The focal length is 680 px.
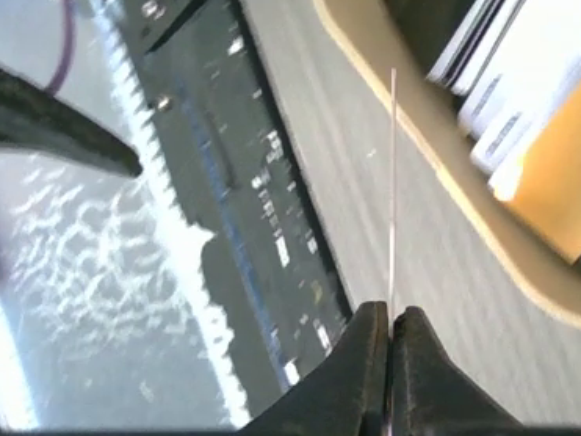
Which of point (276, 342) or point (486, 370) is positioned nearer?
point (486, 370)

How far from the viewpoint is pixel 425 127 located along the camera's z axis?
235 mm

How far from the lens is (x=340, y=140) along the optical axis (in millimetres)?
321

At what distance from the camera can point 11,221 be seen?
25.32 inches

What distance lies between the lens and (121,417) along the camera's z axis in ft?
1.78

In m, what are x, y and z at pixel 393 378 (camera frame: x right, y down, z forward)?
(0.016, 0.024, 0.099)

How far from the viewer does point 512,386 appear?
0.871ft

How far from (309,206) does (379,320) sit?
0.22m

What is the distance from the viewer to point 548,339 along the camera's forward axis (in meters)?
0.25

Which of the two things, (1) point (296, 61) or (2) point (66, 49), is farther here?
(2) point (66, 49)

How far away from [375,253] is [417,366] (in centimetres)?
21.5

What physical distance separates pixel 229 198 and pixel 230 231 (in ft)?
0.06

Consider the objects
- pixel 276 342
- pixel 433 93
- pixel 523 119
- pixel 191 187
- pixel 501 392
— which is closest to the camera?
pixel 523 119

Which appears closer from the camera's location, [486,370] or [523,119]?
[523,119]

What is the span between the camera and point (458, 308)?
11.10 inches

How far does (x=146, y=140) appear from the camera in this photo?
44.7 centimetres

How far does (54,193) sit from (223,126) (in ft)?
0.76

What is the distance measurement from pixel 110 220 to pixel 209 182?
12.7cm

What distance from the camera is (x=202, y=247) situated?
417 millimetres

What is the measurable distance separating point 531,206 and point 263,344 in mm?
211

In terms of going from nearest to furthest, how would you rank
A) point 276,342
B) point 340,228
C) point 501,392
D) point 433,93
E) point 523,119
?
1. point 523,119
2. point 433,93
3. point 501,392
4. point 340,228
5. point 276,342

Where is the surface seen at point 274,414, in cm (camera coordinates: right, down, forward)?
(-0.2, 2.5, 8.6)

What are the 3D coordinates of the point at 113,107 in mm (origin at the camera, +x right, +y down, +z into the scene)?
(-114, -72, 473)
